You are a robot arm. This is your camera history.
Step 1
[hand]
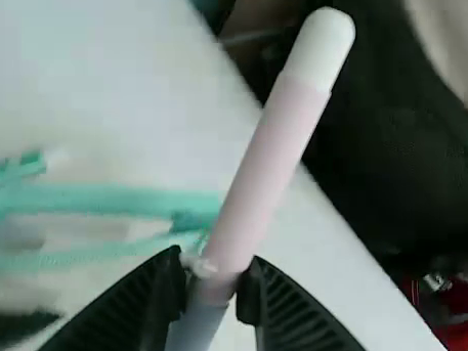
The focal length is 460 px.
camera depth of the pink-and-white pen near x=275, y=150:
4.9 inches
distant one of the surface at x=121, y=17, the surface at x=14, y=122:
the surface at x=121, y=17
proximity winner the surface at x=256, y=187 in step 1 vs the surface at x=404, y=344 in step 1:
the surface at x=256, y=187 in step 1
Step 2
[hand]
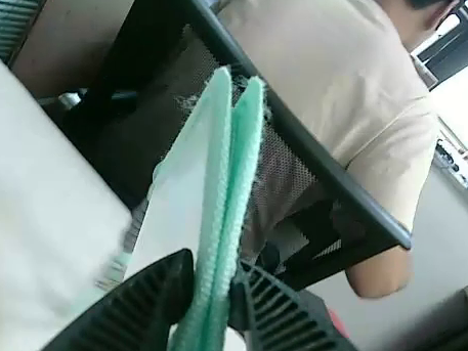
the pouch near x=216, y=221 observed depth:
5.2 inches
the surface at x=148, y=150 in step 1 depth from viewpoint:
18.8 inches
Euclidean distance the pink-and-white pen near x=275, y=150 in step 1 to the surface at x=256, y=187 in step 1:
0.4 inches
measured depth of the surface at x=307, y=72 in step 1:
4.8 inches
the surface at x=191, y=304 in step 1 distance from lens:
5.4 inches
